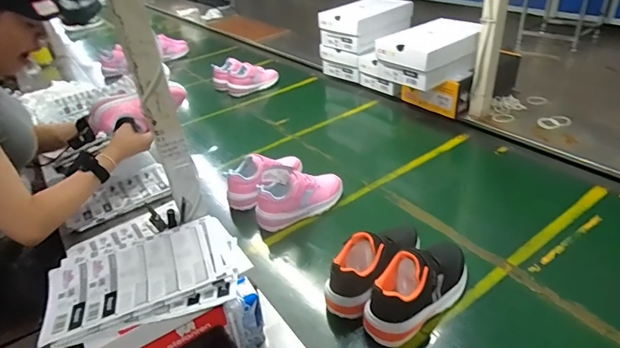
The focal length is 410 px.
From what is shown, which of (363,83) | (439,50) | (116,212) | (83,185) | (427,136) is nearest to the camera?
(83,185)

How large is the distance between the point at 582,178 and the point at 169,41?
1.698m

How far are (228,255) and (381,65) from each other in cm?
77.1

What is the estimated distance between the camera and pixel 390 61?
111.1cm

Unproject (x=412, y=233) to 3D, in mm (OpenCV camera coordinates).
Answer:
(184, 108, 728)

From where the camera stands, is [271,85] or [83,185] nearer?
[83,185]

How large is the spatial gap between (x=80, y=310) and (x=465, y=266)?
608 millimetres

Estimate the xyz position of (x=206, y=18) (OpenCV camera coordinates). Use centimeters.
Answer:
(-59.9, -89.5, 233.5)

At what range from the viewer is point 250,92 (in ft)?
4.942

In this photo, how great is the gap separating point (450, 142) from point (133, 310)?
874 mm

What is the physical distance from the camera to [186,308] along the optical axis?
56.1 cm

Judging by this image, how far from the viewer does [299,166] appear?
101.9 cm

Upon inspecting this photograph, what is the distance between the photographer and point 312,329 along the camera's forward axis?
667 mm

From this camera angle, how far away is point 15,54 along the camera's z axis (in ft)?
2.527

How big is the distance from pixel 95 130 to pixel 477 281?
0.912 meters

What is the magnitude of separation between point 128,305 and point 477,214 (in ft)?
3.383

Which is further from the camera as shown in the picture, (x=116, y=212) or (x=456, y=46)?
(x=456, y=46)

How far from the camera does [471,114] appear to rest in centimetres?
116.0

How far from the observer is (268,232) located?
86.8 centimetres

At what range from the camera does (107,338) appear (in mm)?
535

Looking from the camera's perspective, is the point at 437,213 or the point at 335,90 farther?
the point at 335,90

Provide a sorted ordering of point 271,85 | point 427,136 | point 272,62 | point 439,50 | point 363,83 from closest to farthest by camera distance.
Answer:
point 439,50
point 427,136
point 363,83
point 271,85
point 272,62

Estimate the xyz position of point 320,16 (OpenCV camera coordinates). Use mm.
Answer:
(37, -546, 1405)
